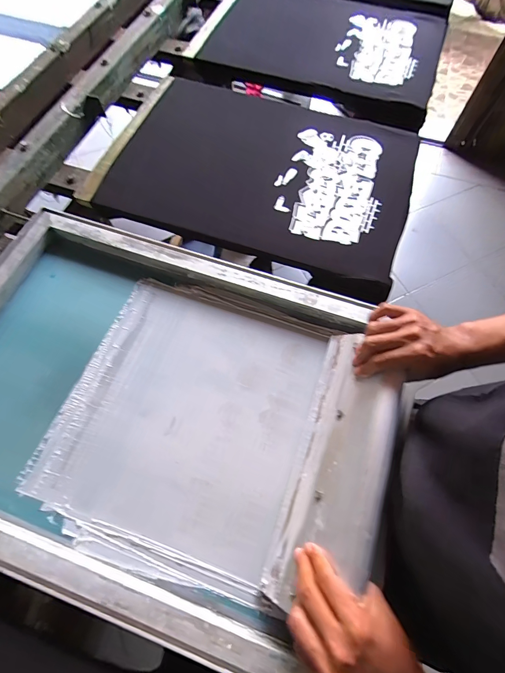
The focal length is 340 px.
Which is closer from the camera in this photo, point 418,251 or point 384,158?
point 384,158

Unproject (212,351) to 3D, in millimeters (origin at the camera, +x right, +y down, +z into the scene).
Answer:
(-59, 21, 516)

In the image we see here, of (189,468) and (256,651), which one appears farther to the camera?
(189,468)

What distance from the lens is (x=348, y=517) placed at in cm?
35.8

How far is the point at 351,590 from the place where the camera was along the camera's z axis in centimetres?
31.8

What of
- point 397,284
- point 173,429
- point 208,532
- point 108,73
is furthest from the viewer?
point 397,284

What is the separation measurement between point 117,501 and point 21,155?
646mm

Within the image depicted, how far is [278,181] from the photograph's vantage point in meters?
0.65

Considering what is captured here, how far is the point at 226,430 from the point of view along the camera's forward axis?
1.563 ft

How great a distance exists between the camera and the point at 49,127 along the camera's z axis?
0.68 metres

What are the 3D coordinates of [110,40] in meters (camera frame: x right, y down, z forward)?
(-0.402, -0.844, 0.942)

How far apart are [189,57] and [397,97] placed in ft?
1.81

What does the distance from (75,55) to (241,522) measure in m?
1.11

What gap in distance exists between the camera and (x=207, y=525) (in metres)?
0.43

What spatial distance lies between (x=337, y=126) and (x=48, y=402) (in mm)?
760

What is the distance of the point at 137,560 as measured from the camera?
0.42 m

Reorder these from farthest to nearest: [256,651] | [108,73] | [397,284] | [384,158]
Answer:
[397,284], [108,73], [384,158], [256,651]

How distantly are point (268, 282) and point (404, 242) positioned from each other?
1.50 metres

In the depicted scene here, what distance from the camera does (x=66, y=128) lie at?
69.5 cm

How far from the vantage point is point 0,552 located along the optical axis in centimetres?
40.3

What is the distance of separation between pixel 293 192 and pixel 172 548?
0.60 meters

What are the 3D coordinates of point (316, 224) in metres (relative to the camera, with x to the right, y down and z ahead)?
(0.120, -0.209, 0.612)

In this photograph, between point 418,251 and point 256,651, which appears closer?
point 256,651
